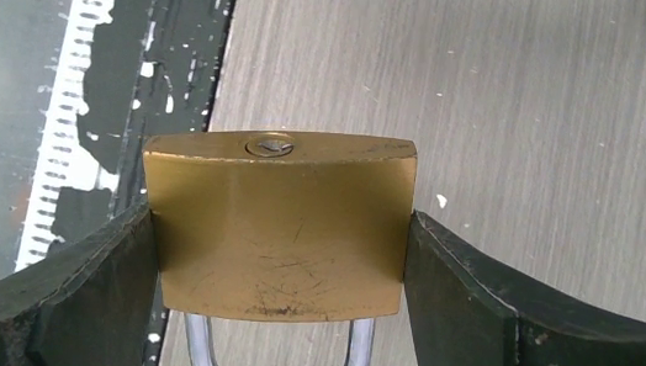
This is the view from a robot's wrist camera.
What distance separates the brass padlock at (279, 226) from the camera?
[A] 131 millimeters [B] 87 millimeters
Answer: A
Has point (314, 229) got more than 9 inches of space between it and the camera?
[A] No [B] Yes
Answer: A
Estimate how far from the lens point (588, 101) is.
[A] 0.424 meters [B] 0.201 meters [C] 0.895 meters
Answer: A
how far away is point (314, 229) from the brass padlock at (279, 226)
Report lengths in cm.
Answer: 0.9 centimeters
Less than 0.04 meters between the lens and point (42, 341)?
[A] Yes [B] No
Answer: B
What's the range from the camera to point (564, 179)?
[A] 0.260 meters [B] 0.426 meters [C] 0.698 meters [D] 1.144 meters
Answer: B
